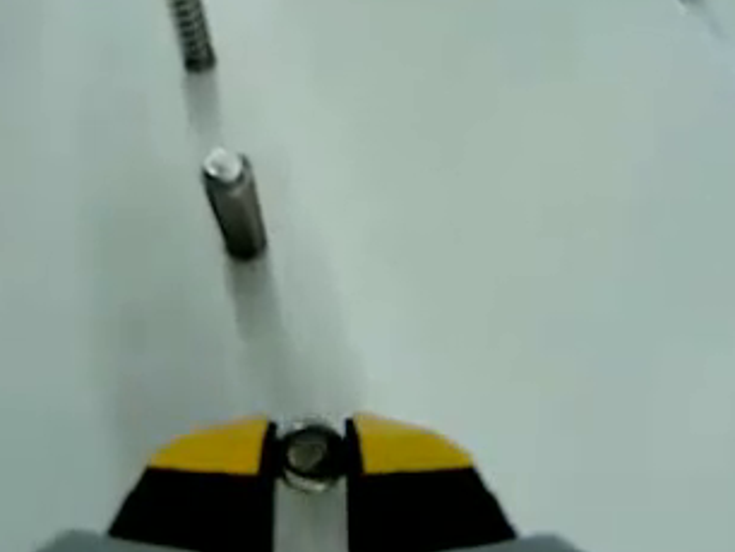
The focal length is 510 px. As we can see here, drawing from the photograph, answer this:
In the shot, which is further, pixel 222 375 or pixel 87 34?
pixel 87 34

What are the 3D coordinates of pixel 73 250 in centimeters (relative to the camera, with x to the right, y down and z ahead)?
(-11.7, -0.6, 17.8)

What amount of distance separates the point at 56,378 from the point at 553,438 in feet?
0.607

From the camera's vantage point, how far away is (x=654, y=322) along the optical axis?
0.192 meters

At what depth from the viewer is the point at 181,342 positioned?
173mm

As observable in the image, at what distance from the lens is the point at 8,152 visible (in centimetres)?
18.8

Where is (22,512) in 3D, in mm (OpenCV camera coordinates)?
(-123, 97, 143)

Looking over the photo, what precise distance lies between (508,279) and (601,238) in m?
0.050

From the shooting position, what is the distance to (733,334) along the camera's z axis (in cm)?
19.3

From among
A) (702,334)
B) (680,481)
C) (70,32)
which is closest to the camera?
(680,481)

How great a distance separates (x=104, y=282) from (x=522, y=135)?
0.188m

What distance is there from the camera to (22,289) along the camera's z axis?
17.0 cm

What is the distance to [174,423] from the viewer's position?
163 millimetres

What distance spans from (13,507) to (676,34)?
1.401 feet

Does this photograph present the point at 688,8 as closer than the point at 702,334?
No

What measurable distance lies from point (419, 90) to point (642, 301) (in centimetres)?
13.8

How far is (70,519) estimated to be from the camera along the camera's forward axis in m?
0.146

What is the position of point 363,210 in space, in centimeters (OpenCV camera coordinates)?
(-0.1, -2.6, 19.6)

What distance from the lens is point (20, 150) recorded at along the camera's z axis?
7.44 inches

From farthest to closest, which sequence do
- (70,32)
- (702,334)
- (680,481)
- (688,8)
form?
1. (688,8)
2. (70,32)
3. (702,334)
4. (680,481)

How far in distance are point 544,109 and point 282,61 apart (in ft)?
0.418

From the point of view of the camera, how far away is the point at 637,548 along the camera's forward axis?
161mm

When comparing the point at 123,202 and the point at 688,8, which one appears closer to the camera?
the point at 123,202
